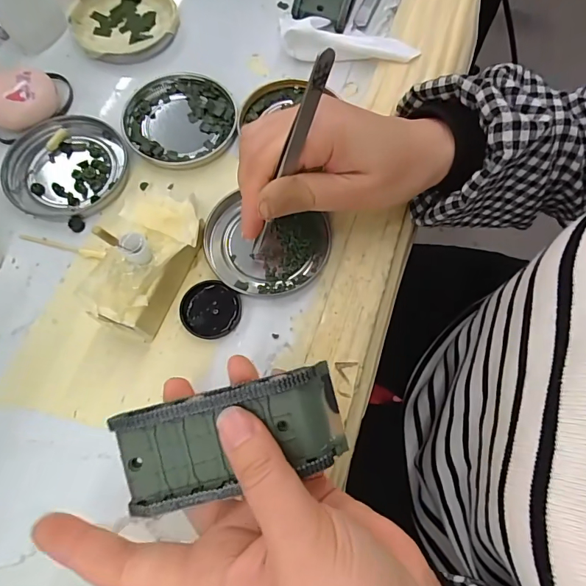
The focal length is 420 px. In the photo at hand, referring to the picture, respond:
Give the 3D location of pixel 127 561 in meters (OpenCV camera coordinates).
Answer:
(-0.065, 0.107, 0.173)

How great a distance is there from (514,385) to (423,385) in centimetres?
18.4

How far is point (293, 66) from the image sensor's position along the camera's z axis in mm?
328

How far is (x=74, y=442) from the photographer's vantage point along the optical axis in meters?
0.241

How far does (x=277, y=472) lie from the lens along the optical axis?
0.166 meters

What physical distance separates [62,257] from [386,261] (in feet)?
0.683

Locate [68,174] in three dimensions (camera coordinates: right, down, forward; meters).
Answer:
(-0.152, -0.081, 0.294)

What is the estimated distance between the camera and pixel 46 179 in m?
0.294

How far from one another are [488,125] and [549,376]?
14.2 centimetres

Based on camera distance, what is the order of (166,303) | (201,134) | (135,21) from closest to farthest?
1. (166,303)
2. (201,134)
3. (135,21)

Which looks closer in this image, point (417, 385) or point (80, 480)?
point (80, 480)

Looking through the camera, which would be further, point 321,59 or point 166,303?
point 166,303

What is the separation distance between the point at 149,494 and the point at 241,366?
66mm

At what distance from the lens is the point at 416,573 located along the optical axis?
164mm

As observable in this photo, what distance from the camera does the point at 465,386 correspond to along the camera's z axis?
27.8 centimetres

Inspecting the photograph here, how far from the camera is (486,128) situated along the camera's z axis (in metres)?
0.236

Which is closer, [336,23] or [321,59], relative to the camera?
[321,59]

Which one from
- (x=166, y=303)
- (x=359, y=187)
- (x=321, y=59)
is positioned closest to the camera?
(x=321, y=59)

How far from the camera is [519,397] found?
194 millimetres

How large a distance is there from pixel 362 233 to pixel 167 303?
13.3 cm

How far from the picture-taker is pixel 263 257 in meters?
0.274

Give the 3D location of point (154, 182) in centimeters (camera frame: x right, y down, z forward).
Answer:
(-9.5, -7.6, 29.5)

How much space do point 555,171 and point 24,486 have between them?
1.235ft
